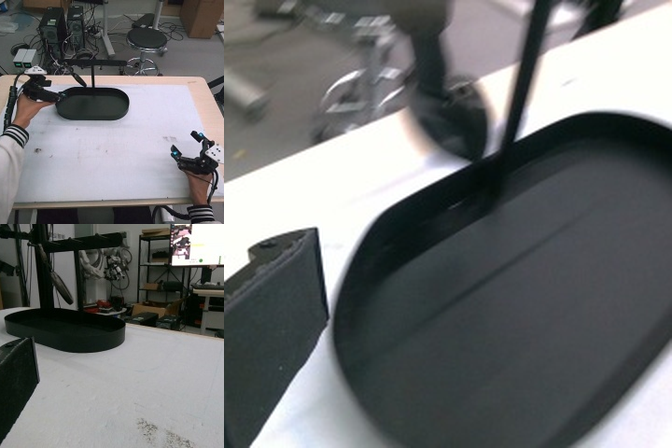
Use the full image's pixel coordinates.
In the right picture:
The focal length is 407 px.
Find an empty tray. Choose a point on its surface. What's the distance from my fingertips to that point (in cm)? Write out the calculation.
Where the fingertips would meet: pixel (512, 250), depth ≈ 11.4 cm
Empty tray: pixel (549, 288), depth ≈ 24.5 cm
Forward = object depth - fingertip depth = 24.5 - 11.4 = 13.1 cm
Right of the fingertips ≈ 3.4 cm
Down from the fingertips ≈ 3.1 cm
Distance = √(forward² + right² + down²) = √(13.1² + 3.4² + 3.1²) = 13.9 cm
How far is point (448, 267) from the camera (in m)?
0.248
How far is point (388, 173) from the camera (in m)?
0.311
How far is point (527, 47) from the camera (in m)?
0.200
